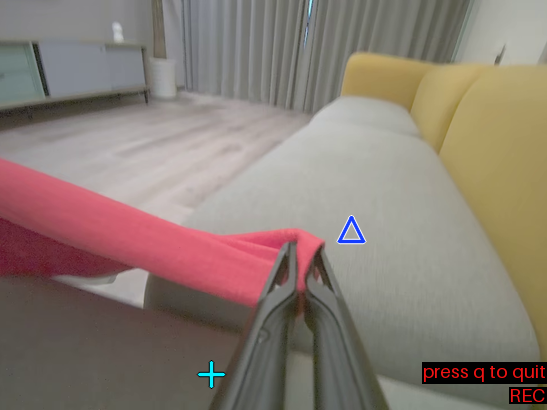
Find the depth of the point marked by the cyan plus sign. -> 8.6 inches
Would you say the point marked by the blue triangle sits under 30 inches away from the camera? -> yes
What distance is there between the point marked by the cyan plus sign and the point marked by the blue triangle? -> 11.8 inches
